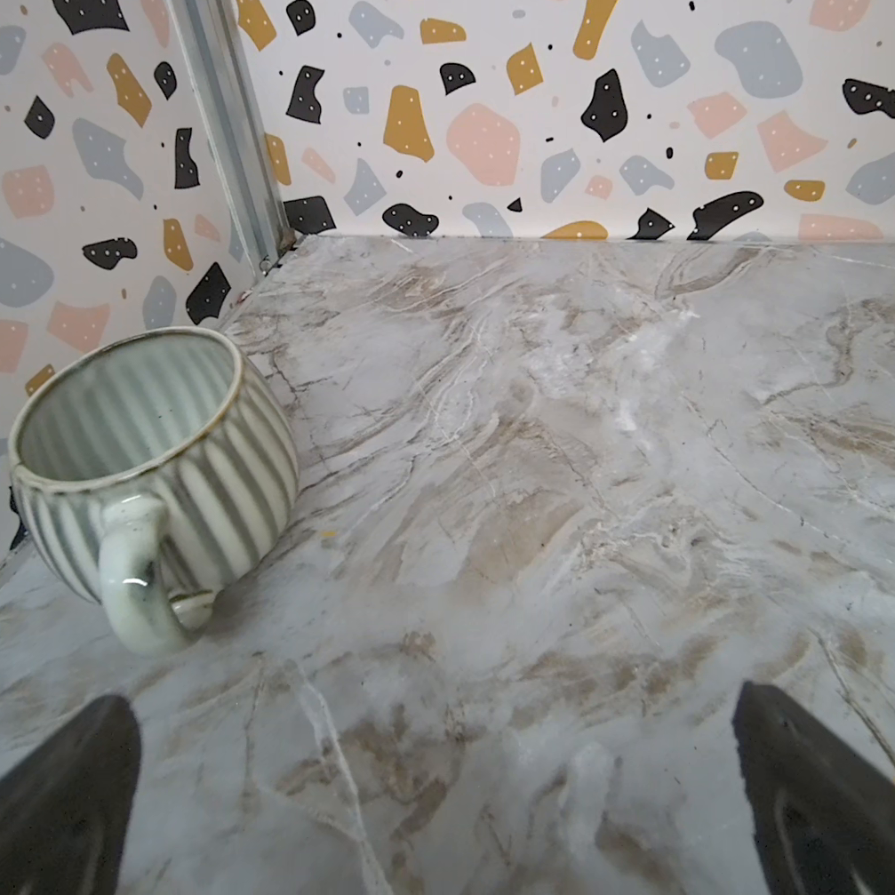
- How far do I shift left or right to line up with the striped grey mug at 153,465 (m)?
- left: 0.091 m
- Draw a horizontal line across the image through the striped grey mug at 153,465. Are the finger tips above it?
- no
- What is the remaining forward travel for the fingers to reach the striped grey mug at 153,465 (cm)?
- 10.3 cm
